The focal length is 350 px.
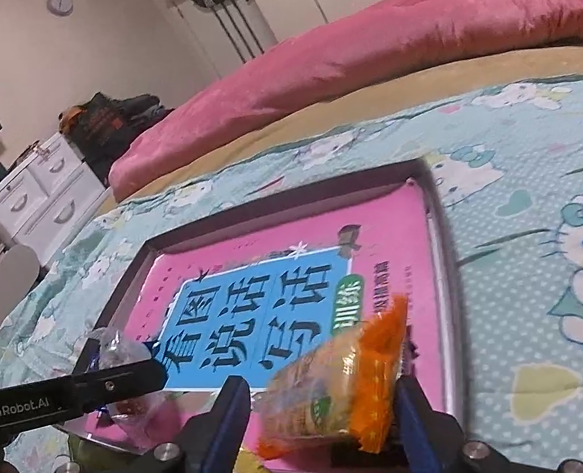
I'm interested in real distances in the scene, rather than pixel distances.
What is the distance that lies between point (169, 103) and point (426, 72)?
262.7 cm

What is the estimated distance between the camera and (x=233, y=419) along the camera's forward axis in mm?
92

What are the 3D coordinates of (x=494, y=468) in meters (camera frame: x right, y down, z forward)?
(0.045, 0.051, 0.055)

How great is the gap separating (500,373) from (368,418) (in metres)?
0.082

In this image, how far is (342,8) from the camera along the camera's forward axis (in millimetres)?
2114

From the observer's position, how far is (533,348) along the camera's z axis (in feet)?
0.439

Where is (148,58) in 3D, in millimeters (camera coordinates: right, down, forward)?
(-1215, -1539, 2505)

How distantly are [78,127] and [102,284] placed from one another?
174.9 centimetres

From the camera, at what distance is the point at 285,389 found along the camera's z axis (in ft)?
0.461

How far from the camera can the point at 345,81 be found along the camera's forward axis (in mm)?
550

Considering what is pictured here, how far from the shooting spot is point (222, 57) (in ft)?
10.128

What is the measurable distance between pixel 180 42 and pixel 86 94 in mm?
1427

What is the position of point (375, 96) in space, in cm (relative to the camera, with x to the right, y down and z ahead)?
(11.9, -21.5, 48.5)

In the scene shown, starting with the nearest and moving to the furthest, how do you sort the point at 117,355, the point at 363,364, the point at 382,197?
1. the point at 363,364
2. the point at 117,355
3. the point at 382,197

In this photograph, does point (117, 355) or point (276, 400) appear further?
point (117, 355)

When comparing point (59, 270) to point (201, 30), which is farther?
point (201, 30)

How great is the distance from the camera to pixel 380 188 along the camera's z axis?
276mm

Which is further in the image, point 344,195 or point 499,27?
point 499,27

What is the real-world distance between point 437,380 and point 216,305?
0.605 ft

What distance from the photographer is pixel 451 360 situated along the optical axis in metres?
0.147

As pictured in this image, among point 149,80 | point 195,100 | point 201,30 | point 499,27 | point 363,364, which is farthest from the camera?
point 201,30

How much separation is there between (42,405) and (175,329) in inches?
6.78

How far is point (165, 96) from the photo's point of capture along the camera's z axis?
263.9cm
